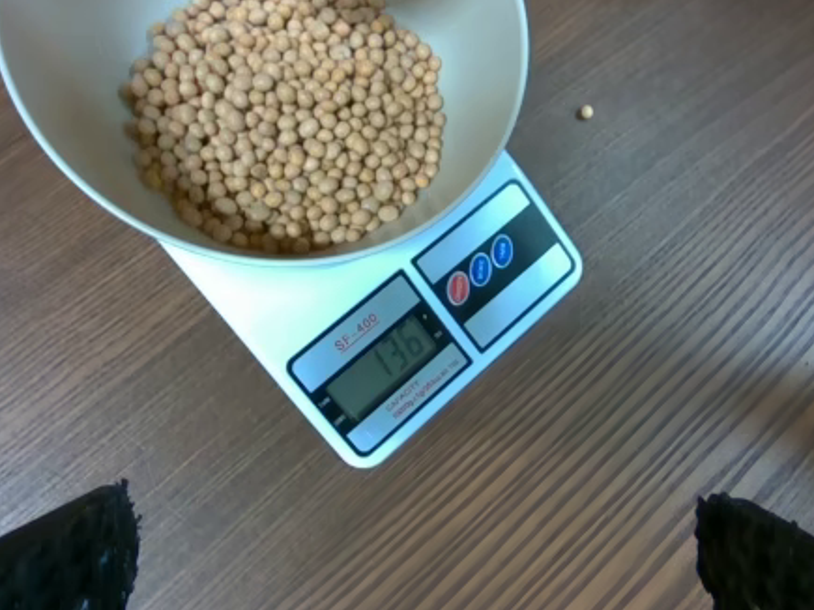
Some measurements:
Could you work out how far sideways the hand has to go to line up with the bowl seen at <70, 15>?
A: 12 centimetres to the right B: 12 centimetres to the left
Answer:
B
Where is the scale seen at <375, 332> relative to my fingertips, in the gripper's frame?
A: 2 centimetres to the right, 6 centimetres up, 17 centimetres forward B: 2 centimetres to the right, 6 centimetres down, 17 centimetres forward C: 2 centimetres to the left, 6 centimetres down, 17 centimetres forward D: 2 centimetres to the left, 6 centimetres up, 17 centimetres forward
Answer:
C
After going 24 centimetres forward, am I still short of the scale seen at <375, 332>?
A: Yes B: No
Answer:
B
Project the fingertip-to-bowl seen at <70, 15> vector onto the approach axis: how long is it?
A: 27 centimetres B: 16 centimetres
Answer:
B
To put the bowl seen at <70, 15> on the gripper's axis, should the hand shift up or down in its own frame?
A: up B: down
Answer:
A
